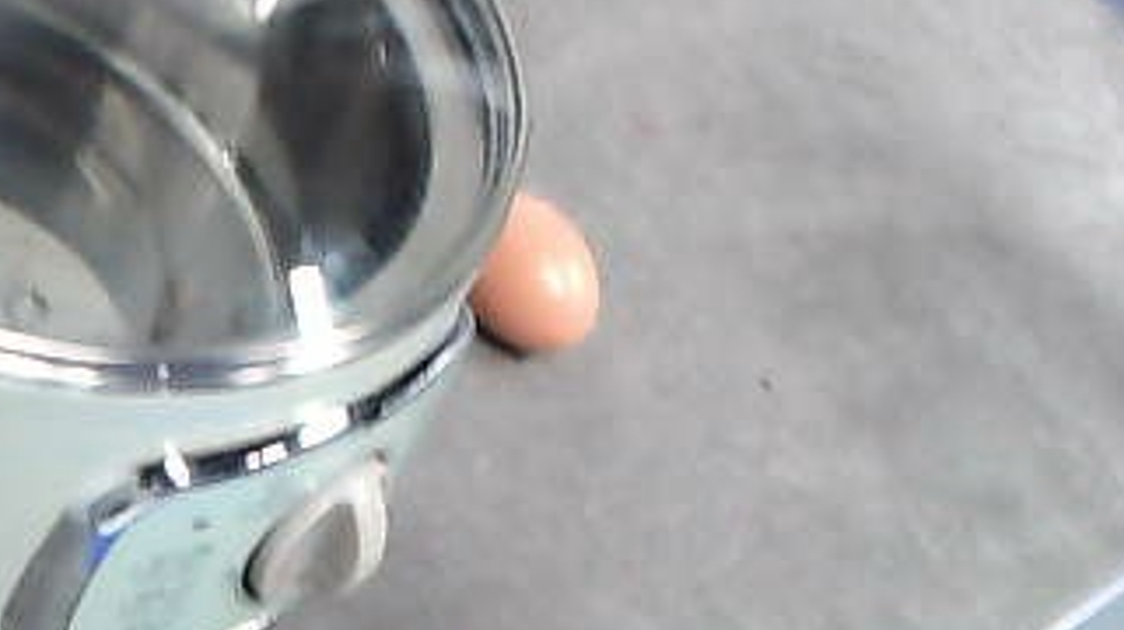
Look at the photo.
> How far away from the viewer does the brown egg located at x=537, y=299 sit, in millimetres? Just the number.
525
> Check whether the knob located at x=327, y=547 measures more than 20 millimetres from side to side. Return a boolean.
true
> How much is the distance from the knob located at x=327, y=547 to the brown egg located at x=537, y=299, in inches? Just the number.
8.5
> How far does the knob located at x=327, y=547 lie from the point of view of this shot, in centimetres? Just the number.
33.4
